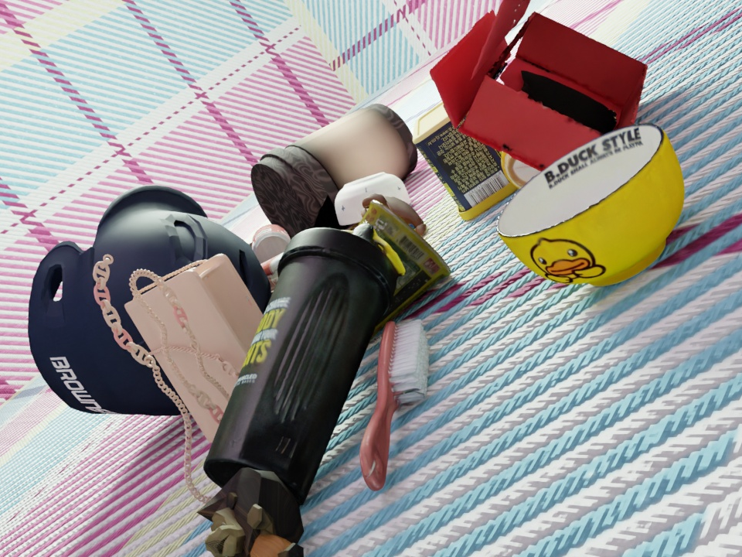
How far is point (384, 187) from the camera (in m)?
0.96
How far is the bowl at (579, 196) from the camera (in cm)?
45.8
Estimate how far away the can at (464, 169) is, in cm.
79.1
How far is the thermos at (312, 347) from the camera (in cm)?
52.5
